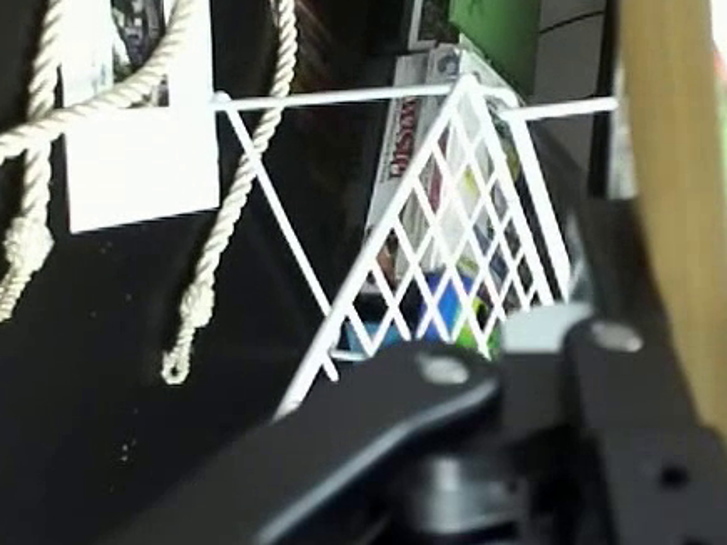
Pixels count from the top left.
[INFO] nearest pick (the point at column 627, row 537, the point at column 340, row 171): the point at column 627, row 537
[INFO] the point at column 126, row 336 distance to camera: 0.679 metres
[INFO] the point at column 627, row 537 ↔ the point at column 299, row 186 distance: 0.744 metres
[INFO] lens-to-point at column 189, row 450 distance: 0.736 metres
[INFO] range to the point at column 676, row 152: 0.142 metres
[INFO] closer to camera (the point at column 299, row 186 vs the point at column 45, row 56): the point at column 45, row 56
